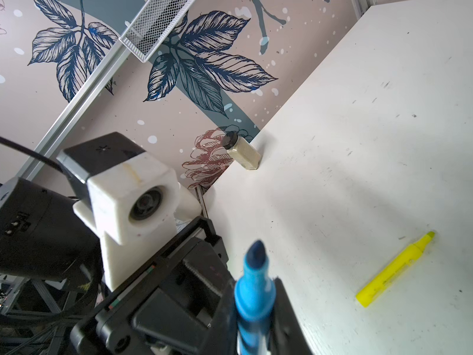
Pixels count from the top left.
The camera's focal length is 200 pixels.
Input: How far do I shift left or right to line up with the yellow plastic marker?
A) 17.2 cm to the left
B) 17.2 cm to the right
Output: B) 17.2 cm to the right
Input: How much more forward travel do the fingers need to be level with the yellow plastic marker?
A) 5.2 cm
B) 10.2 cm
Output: B) 10.2 cm
